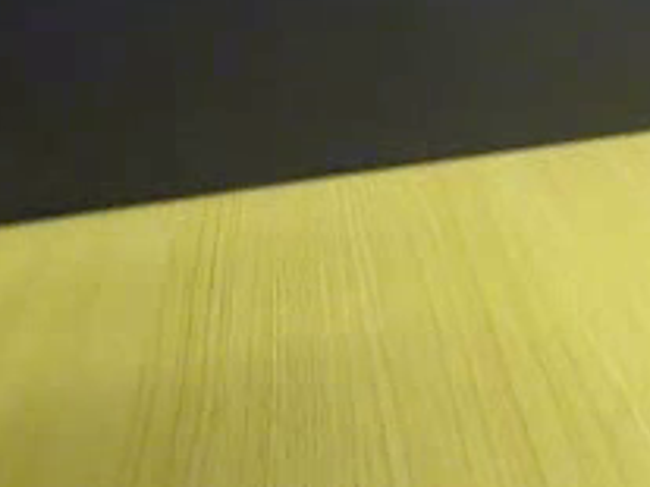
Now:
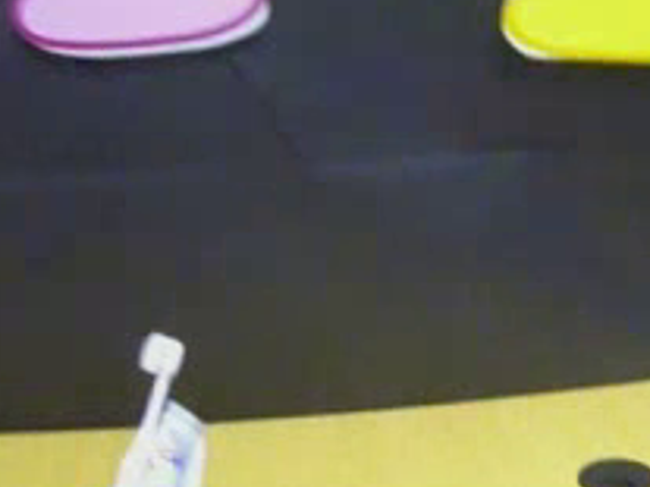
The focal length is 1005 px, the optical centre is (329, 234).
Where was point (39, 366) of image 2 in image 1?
[1, 124]
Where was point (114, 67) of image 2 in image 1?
out of view
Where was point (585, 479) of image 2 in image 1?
out of view
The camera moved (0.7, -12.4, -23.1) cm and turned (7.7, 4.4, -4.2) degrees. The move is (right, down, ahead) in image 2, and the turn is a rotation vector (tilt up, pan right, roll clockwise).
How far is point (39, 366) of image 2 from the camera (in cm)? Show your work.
Match in image 1: (1, 124)
Lens distortion: too large to triangulate
Depth: about 71.4 cm
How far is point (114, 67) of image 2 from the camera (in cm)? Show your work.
Match in image 1: out of view, so can't triangulate
Depth: about 59.8 cm
